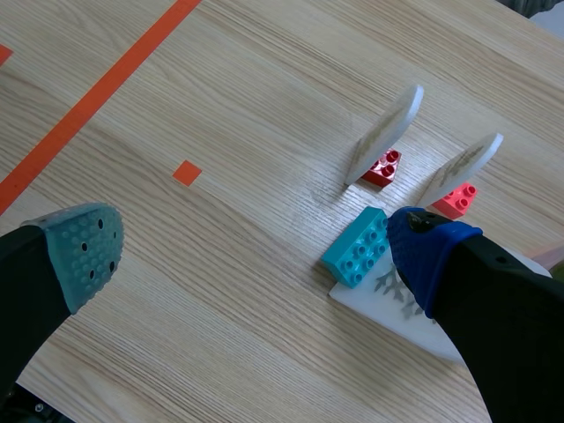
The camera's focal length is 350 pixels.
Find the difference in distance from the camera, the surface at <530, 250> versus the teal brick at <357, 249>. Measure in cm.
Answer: 5.7
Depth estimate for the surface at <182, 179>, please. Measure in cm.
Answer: 31.8
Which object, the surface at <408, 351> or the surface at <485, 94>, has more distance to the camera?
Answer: surface at <485, 94>
